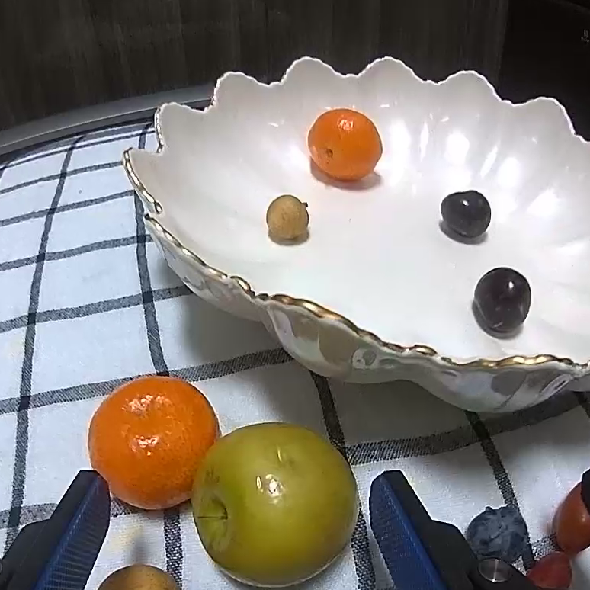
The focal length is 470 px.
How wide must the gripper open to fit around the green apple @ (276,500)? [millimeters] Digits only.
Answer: 45
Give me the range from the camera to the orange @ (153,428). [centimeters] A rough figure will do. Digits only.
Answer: 14
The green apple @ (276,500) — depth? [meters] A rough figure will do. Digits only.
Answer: 0.11
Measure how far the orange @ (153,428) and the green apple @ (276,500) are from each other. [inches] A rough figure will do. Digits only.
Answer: 2
